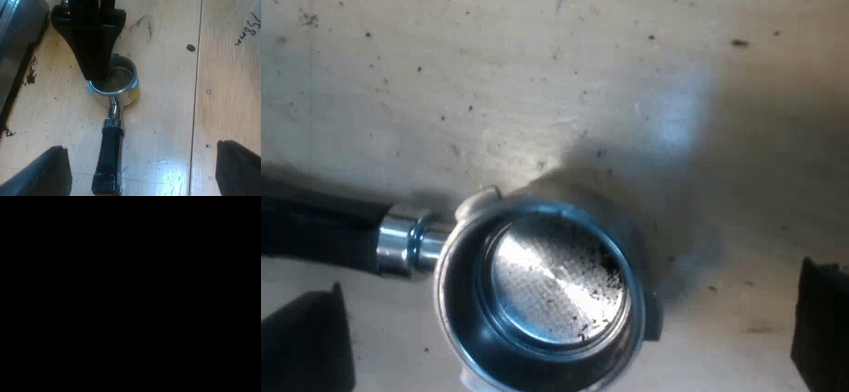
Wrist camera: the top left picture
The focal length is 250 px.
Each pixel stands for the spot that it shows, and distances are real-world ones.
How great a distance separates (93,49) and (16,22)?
0.18 metres

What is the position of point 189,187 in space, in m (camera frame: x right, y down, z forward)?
(0.060, 0.090, 0.269)

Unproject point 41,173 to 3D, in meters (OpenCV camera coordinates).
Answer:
(-0.034, 0.025, 0.091)

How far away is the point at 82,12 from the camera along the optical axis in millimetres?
180

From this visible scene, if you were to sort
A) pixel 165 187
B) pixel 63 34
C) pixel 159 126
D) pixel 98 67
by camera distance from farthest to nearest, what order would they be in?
pixel 159 126
pixel 165 187
pixel 98 67
pixel 63 34

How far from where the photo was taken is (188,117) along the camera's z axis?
0.30 metres

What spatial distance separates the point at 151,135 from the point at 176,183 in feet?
0.20

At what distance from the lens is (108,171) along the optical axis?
0.841ft

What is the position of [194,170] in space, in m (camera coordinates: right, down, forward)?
(0.067, 0.073, 0.275)

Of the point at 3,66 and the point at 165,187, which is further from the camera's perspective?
the point at 3,66

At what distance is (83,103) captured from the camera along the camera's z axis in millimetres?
328

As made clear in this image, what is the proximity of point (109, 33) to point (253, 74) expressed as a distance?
21.0cm

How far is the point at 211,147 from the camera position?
0.28m

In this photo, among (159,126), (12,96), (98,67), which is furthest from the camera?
(12,96)

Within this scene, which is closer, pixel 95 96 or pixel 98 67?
pixel 98 67

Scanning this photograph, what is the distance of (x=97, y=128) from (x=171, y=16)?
0.666 ft

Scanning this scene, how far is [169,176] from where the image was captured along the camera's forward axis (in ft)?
0.91

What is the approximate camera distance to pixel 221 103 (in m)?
0.30

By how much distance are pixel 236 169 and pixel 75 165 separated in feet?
0.75

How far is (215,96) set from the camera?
31.0 centimetres

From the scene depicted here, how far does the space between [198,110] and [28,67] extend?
0.25 metres

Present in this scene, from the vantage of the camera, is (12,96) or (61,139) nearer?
(61,139)

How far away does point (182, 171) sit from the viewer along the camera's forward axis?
27.7 cm
